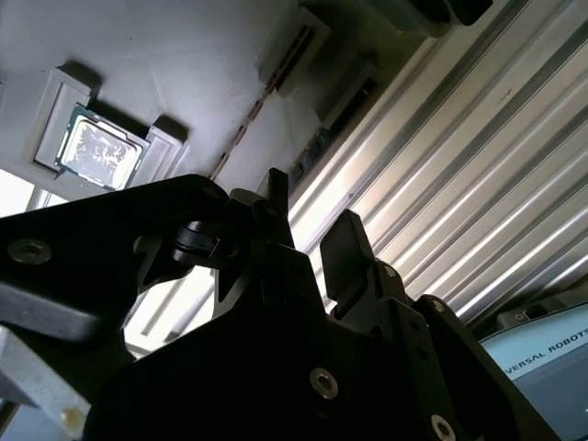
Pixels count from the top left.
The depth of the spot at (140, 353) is 29.0 cm.
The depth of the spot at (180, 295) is 26.1 cm.
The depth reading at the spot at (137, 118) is 18.7 cm.
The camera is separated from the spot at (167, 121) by 18.9 cm.
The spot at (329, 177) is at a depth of 21.8 cm.
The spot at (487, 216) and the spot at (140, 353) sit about 28.0 cm from each other.
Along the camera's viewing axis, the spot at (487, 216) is 24.0 cm out.
